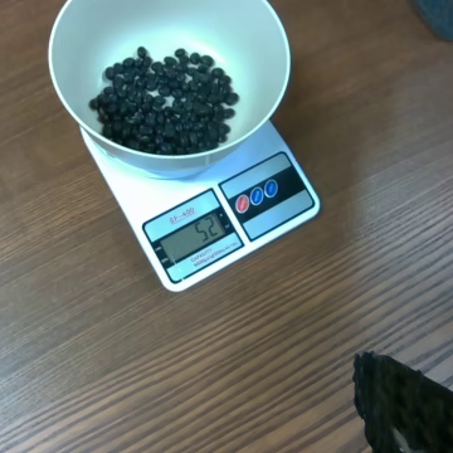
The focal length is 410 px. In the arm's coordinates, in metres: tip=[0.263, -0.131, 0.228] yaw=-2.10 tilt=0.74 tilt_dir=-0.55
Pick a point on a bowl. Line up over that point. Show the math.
Bowl: pixel (229, 30)
Spot straight below the gripper: (168, 355)
Offset right in the picture ≈ 0.045 m
Offset up in the picture ≈ 0.257 m
Picture right, in the arm's axes = (cos(yaw), sin(yaw)) = (cos(-2.10), sin(-2.10)) = (-0.505, -0.863)
Picture up, in the arm's axes = (-sin(yaw), cos(yaw)) = (0.863, -0.505)
Move = offset right × picture right + offset up × picture up = 0.045 × (-0.505, -0.863) + 0.257 × (0.863, -0.505) = (0.199, -0.169) m
Target = tip + move = (0.263, -0.131) + (0.199, -0.169) = (0.462, -0.300) m
Distance to move = √(0.199² + (-0.169)²) = 0.261 m
Already lined up (within 0.02 m)? 0.261 ≥ 0.02, so no
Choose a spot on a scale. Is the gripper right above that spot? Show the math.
Scale: pixel (209, 215)
Spot straight below the gripper: (168, 355)
Offset right in the picture ≈ 0.031 m
Offset up in the picture ≈ 0.111 m
Picture right, in the arm's axes = (cos(yaw), sin(yaw)) = (cos(-2.10), sin(-2.10)) = (-0.505, -0.863)
Picture up, in the arm's axes = (-sin(yaw), cos(yaw)) = (0.863, -0.505)
Move = offset right × picture right + offset up × picture up = 0.031 × (-0.505, -0.863) + 0.111 × (0.863, -0.505) = (0.080, -0.083) m
Target = tip + move = (0.263, -0.131) + (0.080, -0.083) = (0.343, -0.214) m
Distance to move = √(0.080² + (-0.083)²) = 0.115 m
Lined up (within 0.02 m)? 0.115 ≥ 0.02, so no
